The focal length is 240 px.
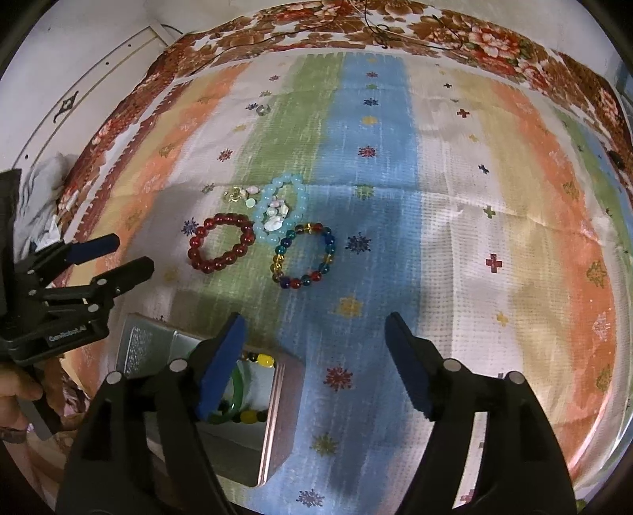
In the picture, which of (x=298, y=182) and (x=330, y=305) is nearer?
(x=330, y=305)

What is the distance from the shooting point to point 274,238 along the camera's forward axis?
0.234 metres

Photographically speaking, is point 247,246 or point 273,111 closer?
point 247,246

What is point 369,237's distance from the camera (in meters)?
0.221

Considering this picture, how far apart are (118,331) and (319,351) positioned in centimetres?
24.1

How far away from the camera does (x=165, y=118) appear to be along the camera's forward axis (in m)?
0.397

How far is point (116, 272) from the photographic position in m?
0.123

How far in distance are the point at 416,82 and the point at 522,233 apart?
310mm

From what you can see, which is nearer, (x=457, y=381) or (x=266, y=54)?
(x=457, y=381)

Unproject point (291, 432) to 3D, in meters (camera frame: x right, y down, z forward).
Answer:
(-0.019, 0.133, 0.148)

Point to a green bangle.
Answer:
(237, 382)

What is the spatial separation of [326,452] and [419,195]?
9.91 inches

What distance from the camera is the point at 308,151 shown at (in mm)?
275

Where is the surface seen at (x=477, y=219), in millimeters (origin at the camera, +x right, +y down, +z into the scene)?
(167, -39, 211)

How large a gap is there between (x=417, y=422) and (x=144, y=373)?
0.238 meters

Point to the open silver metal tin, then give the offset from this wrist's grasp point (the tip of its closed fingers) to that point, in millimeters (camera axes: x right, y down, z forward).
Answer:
[277, 416], offset (-23, 54, -14)

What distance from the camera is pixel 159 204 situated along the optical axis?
283 mm

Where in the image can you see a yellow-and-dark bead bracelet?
(257, 416)

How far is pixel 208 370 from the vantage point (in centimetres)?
7.7

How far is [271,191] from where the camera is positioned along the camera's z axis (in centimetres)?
24.7
